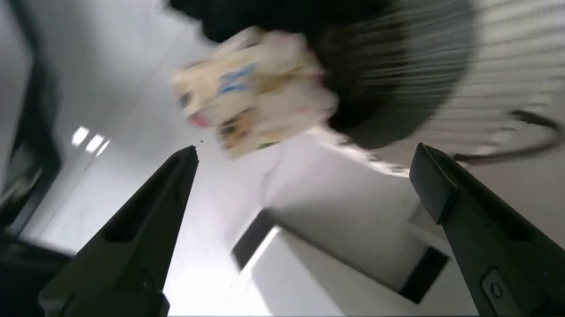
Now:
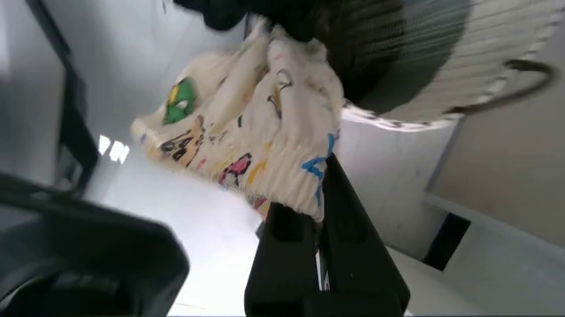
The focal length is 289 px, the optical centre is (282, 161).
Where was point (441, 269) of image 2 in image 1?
[417, 302]
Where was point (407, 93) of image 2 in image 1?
[405, 129]
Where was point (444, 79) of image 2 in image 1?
[444, 119]
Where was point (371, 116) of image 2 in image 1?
[370, 157]
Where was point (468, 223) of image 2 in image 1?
[446, 258]
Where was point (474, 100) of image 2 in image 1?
[475, 149]
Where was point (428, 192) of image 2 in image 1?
[411, 223]
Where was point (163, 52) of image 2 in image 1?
[151, 54]
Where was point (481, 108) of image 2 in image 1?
[484, 160]
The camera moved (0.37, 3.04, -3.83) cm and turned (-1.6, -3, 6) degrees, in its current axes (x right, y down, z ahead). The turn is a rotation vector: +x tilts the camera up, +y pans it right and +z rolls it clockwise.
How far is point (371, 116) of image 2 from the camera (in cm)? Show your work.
Same point in image 1: (370, 157)
Lens distortion: small
With the camera's turn undone = (370, 157) rotated by (1.6, 3, -6) degrees = (386, 139)
Shift in y = 139 - 116 = 23 px
Pixels from centre = 139 - 161 = -22 px
Depth = (focal length * move down - pixels from centre * move ahead) / shift = (289 * 3.04 - (-22) * (-3.83)) / 23 = (878.56 - 84.26) / 23 = 794.3 / 23 = 34.5 cm
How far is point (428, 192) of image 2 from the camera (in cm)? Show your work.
Same point in image 1: (411, 223)
Lens distortion: small
With the camera's turn undone = (411, 223) rotated by (1.6, 3, -6) degrees = (434, 201)
Shift in y = 201 - 192 = 9 px, too small to triangulate
Depth ~ 107.9 cm
